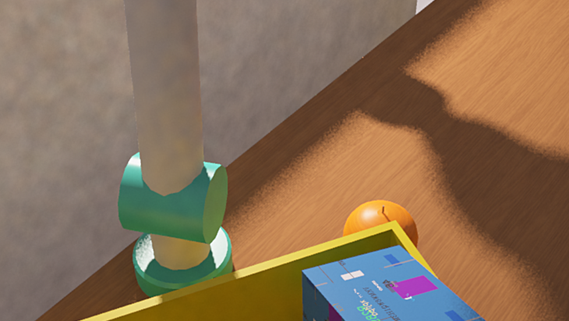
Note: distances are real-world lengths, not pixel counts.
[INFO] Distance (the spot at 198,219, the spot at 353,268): 16.9 cm
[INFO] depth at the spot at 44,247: 116.3 cm
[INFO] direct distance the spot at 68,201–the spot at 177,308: 50.3 cm
